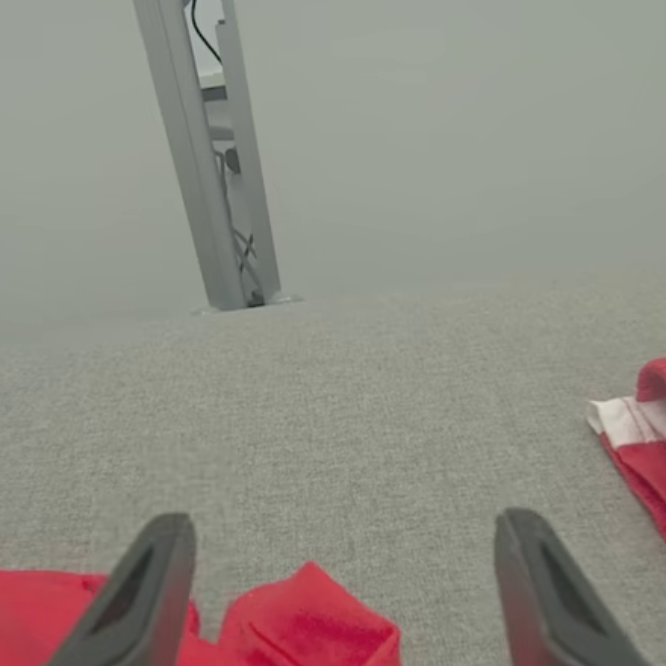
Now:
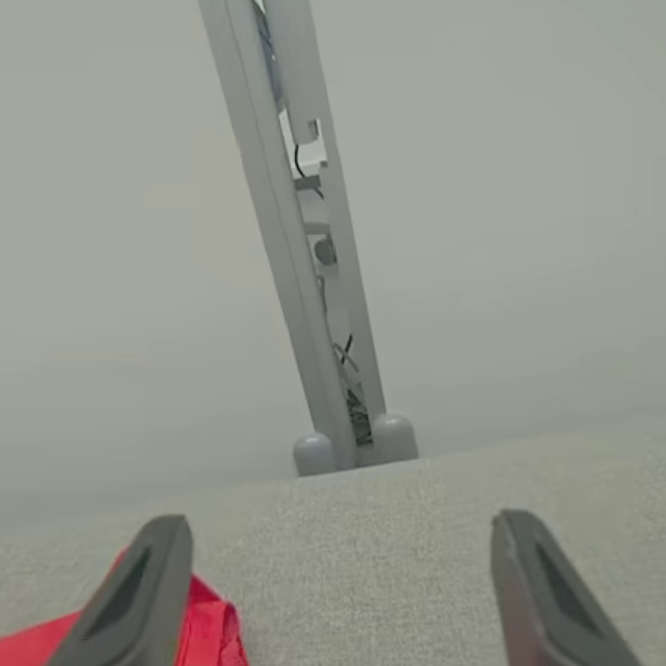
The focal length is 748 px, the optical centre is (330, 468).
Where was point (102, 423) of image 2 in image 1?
out of view
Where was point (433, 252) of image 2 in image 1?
[329, 124]
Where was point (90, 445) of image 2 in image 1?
out of view
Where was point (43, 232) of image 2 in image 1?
out of view
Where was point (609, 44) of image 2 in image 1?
out of view
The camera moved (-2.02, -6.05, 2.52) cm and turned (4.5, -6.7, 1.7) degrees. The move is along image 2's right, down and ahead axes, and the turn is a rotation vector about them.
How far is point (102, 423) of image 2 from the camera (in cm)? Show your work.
Same point in image 1: out of view, so can't triangulate
Depth ≈ 70.3 cm
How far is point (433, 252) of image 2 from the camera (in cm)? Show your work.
Same point in image 1: (329, 124)
Lens distortion: small
With the camera's turn undone = (329, 124) rotated by (-4.5, 6.7, -1.7) degrees = (406, 190)
Disparity in y = 190 − 252 = -62 px
Pixels from centre = 190 − 468 = -278 px
Depth = (focal length × move down − pixels from centre × move ahead) / disparity = (748 × (-6.05) − (-278) × 2.52) / (-62) = (-4525.4 − (-700.56)) / (-62) = -3824.84 / (-62) = 61.7 cm
